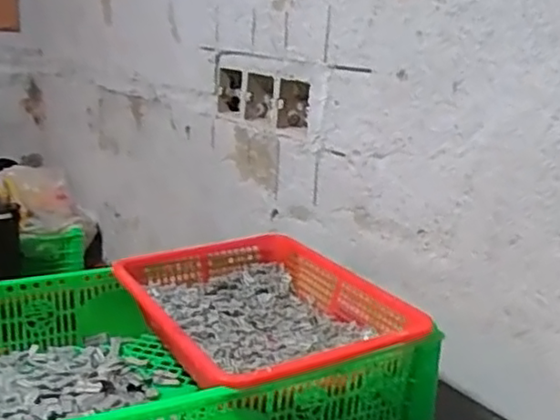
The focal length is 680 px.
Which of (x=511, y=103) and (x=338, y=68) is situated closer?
(x=511, y=103)

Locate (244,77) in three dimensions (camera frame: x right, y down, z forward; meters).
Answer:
(-0.055, -0.201, 1.050)

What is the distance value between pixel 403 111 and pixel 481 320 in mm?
244

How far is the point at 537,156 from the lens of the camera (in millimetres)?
641

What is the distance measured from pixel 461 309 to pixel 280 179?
1.167 feet

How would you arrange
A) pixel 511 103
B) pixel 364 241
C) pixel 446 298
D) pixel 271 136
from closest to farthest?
pixel 511 103
pixel 446 298
pixel 364 241
pixel 271 136

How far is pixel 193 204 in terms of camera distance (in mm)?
1223

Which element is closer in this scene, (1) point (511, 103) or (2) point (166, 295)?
(1) point (511, 103)

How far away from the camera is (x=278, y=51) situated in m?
0.963

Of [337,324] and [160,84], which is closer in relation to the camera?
[337,324]

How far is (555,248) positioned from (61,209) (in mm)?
1133

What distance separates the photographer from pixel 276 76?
0.973m

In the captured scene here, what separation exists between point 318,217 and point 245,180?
0.185 m

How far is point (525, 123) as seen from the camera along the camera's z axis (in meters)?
0.648

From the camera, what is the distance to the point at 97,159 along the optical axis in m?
1.591

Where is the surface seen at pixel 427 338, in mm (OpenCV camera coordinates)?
(137, 119, 626)

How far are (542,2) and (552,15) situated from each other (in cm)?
1.7

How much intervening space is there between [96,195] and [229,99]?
24.68 inches

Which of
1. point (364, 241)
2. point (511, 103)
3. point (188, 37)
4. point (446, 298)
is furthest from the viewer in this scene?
point (188, 37)

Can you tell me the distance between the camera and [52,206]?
1.465 metres

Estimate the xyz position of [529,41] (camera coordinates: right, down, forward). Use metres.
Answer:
(0.226, -0.152, 0.631)

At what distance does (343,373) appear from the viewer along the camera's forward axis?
58.2cm

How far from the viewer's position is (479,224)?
0.706 meters
